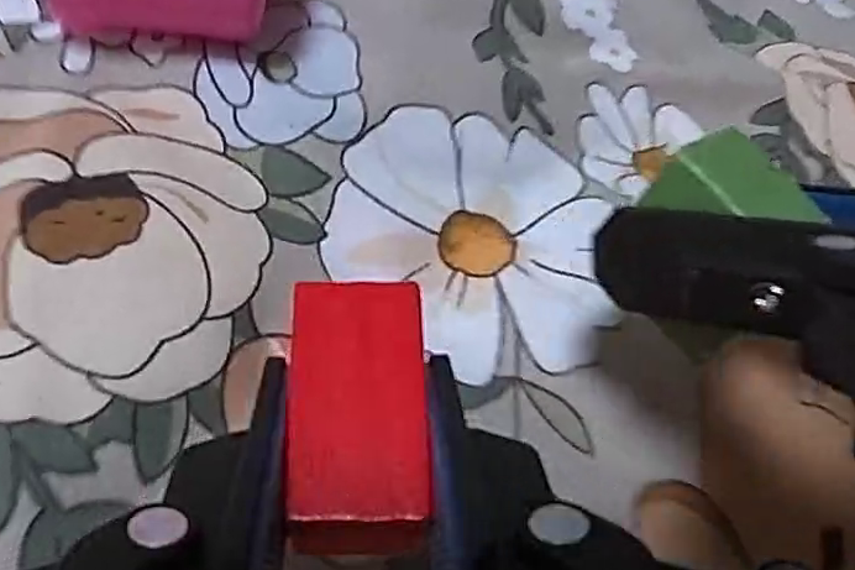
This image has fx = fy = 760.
If the red block seen at (357, 413) tows the green cube seen at (725, 172) behind it, which way is the pair heading in the image, left or right? Return JSON. -> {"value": "left"}
Is the x-value of the red block seen at (357, 413) larger than that of the green cube seen at (725, 172) in the image? Return JSON. -> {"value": "no"}
In pixel coordinates with the origin at the top-left and y increasing downward, which has the smaller y value: the green cube seen at (725, 172) or the red block seen at (357, 413)? Return JSON. -> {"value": "the green cube"}
